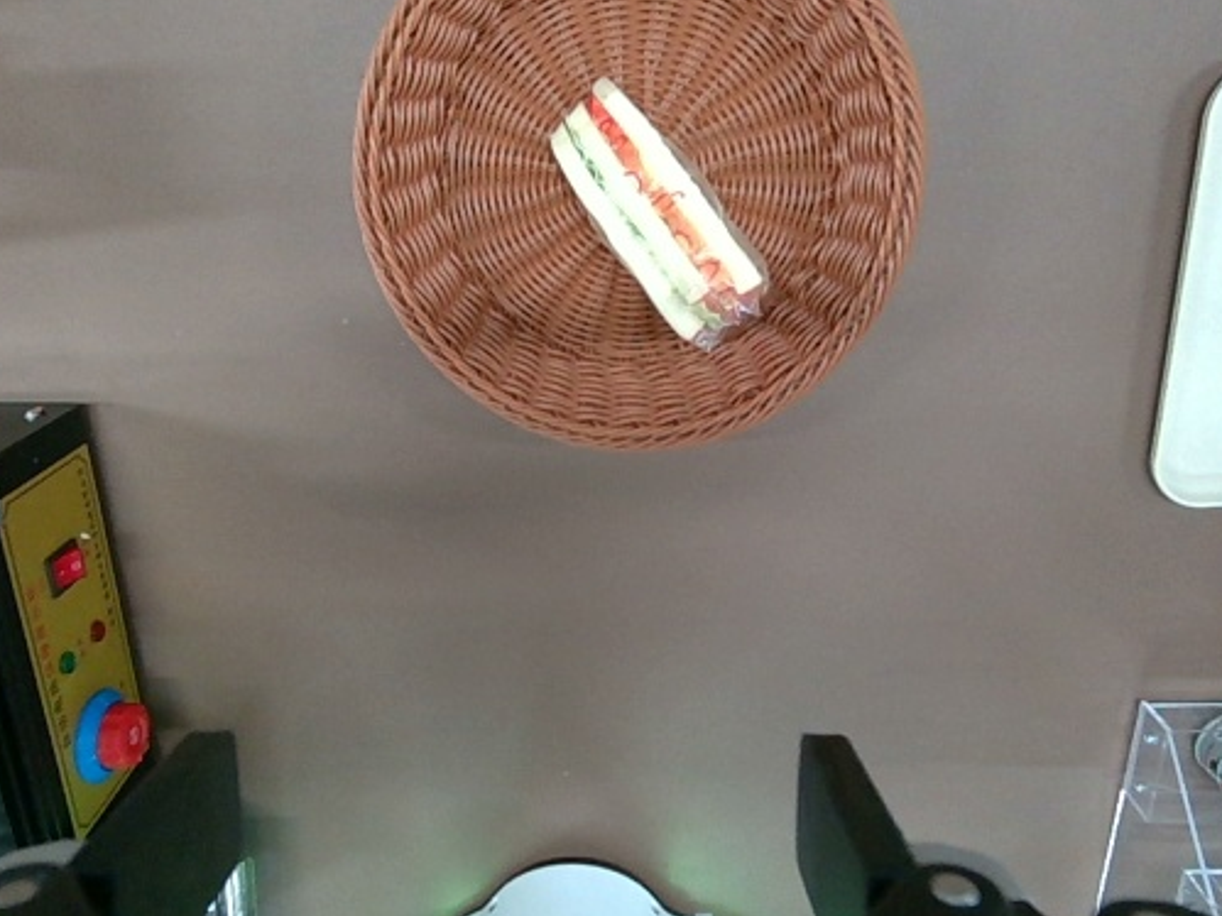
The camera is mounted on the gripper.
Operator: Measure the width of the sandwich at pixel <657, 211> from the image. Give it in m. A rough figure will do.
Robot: approx. 0.05 m
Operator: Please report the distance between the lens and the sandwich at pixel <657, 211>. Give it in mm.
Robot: approx. 455 mm
